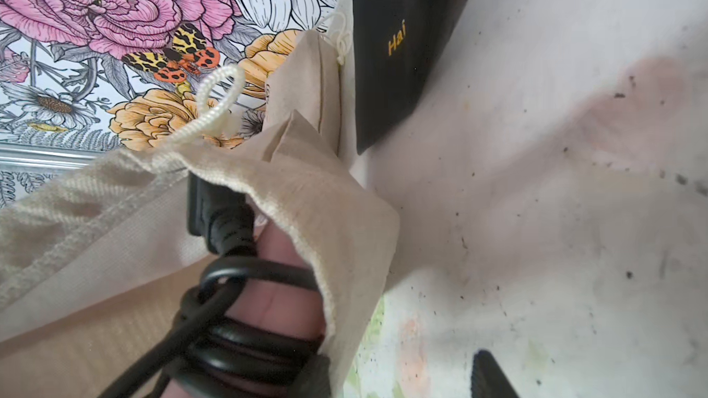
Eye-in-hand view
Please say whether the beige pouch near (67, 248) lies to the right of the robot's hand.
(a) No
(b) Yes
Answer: a
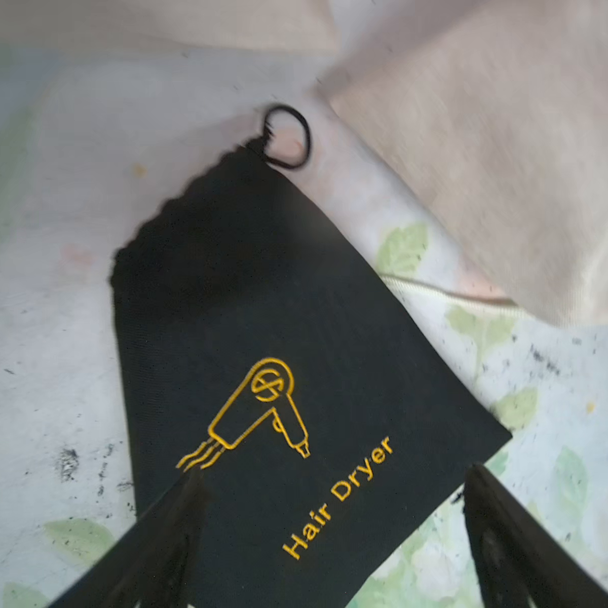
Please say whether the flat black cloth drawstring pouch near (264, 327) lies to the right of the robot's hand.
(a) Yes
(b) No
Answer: b
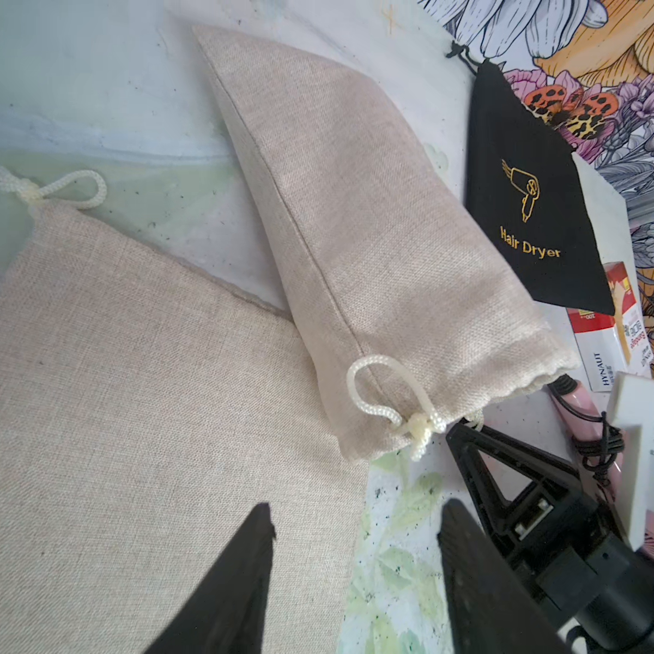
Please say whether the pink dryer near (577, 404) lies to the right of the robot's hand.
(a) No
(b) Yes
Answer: b
